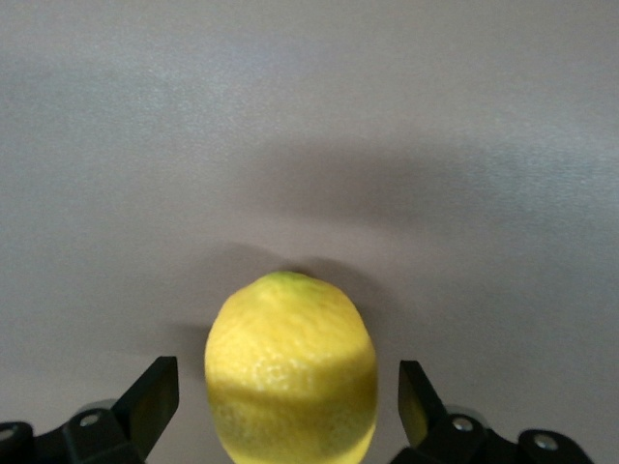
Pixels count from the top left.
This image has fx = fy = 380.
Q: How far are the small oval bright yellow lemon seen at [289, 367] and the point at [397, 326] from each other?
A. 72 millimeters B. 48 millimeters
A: A. 72 millimeters
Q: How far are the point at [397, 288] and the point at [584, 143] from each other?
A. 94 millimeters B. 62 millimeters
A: A. 94 millimeters
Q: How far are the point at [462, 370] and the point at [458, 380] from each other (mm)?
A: 5 millimeters
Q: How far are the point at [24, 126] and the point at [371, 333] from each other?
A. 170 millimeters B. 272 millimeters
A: A. 170 millimeters
